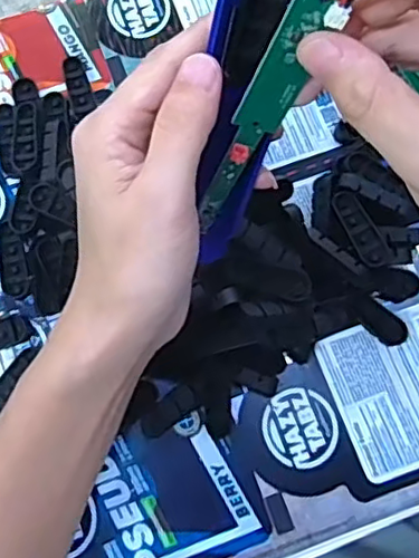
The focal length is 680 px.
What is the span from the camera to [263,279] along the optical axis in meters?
0.395

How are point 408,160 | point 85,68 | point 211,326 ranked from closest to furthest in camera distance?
1. point 408,160
2. point 211,326
3. point 85,68

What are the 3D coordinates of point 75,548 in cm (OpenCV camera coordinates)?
(-7.5, 14.5, 40.0)

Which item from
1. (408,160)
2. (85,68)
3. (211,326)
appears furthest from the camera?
(85,68)

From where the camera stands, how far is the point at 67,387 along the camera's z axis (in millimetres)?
285

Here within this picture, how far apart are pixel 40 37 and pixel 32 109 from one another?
0.060m

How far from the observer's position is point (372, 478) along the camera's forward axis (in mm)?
420

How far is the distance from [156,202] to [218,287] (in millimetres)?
144

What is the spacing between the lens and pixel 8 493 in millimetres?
298

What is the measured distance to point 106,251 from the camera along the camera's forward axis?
26.2 cm

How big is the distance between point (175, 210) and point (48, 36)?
0.247m

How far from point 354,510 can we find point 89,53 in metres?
0.322

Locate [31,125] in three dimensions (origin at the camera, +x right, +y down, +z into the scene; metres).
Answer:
(-0.112, -0.097, 0.414)

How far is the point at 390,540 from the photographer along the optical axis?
512 millimetres

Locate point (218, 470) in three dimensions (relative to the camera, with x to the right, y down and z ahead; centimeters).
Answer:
(0.3, 10.6, 41.6)

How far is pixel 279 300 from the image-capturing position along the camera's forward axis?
1.282 feet

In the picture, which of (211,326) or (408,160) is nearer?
(408,160)

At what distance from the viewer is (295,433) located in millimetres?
421

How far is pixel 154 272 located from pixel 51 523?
5.28 inches

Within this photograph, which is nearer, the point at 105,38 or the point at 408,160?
the point at 408,160

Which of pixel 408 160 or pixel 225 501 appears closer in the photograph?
pixel 408 160

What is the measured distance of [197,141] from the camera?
25.3 cm

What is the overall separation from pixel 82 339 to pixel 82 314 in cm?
1.0
